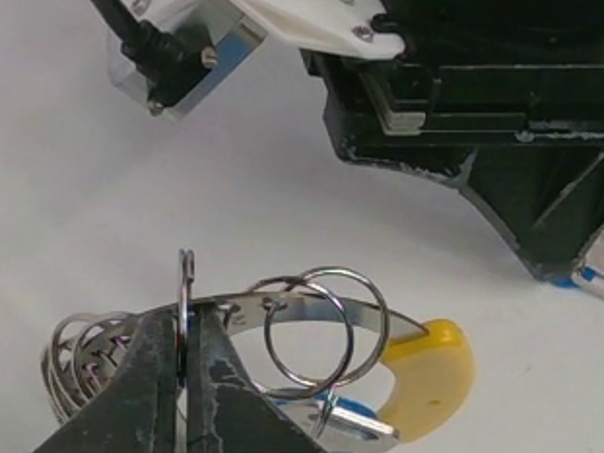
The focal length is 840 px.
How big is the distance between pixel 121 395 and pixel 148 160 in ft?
0.850

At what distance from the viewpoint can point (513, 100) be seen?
0.220 metres

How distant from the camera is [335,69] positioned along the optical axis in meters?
0.226

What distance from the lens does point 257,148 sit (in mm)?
353

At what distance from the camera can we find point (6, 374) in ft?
0.980

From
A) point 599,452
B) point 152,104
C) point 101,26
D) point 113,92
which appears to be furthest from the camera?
point 101,26

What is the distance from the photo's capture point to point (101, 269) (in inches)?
12.69

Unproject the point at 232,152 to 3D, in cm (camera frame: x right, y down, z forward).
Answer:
(-3.1, -3.1, 35.2)

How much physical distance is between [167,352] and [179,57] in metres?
0.110

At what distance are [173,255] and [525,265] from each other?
12.9 cm

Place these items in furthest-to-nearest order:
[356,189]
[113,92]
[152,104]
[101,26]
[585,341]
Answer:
[101,26]
[113,92]
[356,189]
[585,341]
[152,104]

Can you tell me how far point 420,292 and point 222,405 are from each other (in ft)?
0.733

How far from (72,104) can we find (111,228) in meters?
0.072

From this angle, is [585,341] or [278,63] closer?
[585,341]

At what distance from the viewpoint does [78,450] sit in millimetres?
84

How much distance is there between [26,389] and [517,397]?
0.173 meters

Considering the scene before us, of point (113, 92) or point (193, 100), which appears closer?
point (193, 100)

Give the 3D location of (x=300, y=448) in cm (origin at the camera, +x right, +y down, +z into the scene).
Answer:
(-0.1, 2.3, 8.7)

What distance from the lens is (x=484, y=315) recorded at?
1.021ft

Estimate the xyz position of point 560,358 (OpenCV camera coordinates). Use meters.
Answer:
(0.088, 0.046, 0.302)

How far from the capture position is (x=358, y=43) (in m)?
0.209

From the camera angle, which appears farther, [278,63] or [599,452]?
[278,63]

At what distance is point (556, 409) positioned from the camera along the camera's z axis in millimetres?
292
